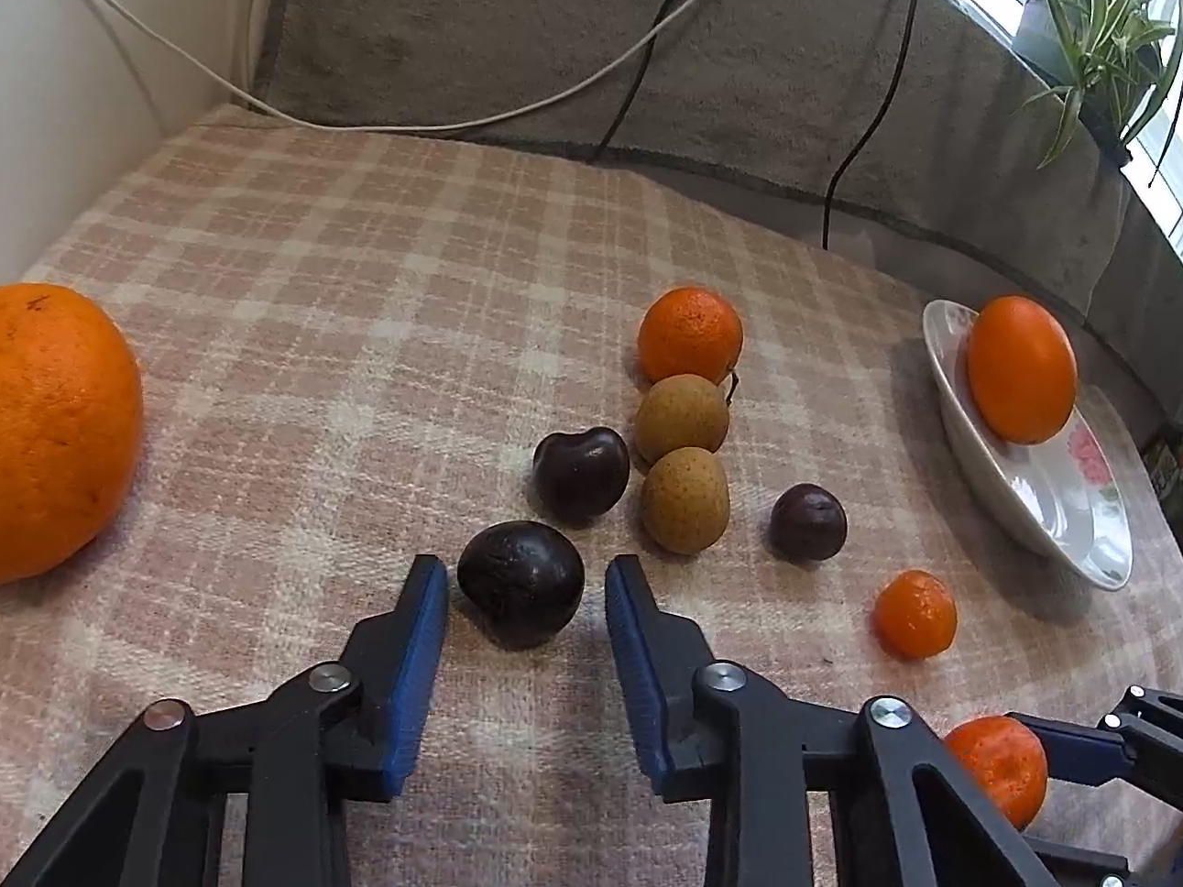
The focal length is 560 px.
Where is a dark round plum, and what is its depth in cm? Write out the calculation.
Pixel: (520, 575)
Endpoints: (475, 535), (565, 625)
Size in pixels = √((565 - 475)² + (625 - 535)²) = 127 px
Real size ≈ 2.7 cm
Distance = focal length × real size / size in pixels = 560 × 2.7 / 127 = 11.9 cm
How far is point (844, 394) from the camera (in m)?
0.212
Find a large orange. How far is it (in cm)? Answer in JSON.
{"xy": [51, 418], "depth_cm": 8.1}
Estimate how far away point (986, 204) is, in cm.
28.4
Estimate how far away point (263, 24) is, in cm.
23.4
